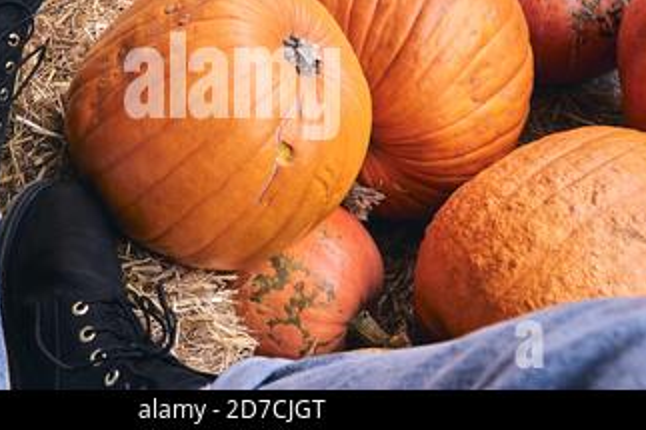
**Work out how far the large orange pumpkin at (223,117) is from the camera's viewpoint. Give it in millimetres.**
1449 mm

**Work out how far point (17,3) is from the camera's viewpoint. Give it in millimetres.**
1583 mm

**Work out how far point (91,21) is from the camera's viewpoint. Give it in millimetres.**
1672 mm

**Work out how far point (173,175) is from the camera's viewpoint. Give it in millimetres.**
1463 mm

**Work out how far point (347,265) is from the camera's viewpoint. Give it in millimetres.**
1619 mm

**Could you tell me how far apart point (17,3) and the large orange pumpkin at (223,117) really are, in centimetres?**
25.2 cm

